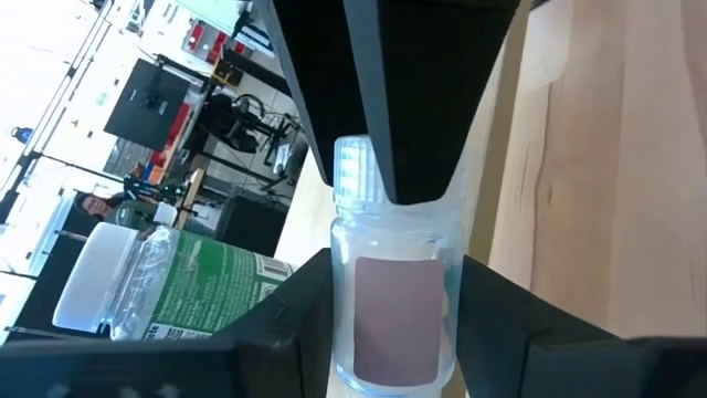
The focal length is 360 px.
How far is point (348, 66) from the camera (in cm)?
9.8
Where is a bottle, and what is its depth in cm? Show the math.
Location: (396, 242)
Edge pixels: (333, 266), (462, 266)
Apparent size = 462 - 333 = 129 px
Actual size ≈ 3.1 cm
Distance = focal length · actual size / apparent size = 360 · 3.1 / 129 = 8.7 cm
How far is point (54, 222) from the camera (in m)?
3.184
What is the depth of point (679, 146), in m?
0.212
